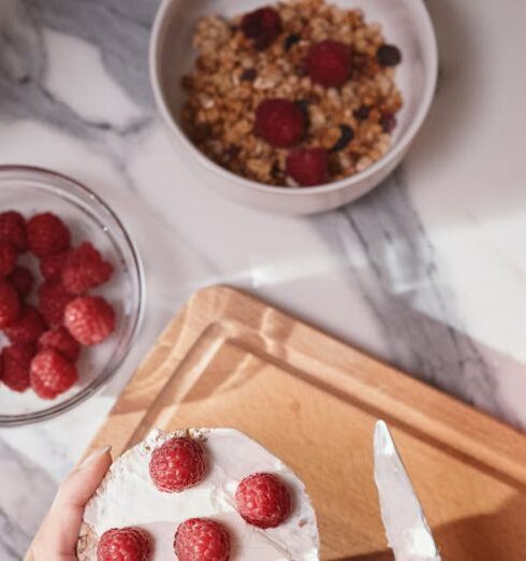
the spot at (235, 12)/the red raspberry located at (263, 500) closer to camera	The red raspberry located at (263, 500)
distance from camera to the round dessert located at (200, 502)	23.4 inches
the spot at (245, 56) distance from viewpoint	26.9 inches
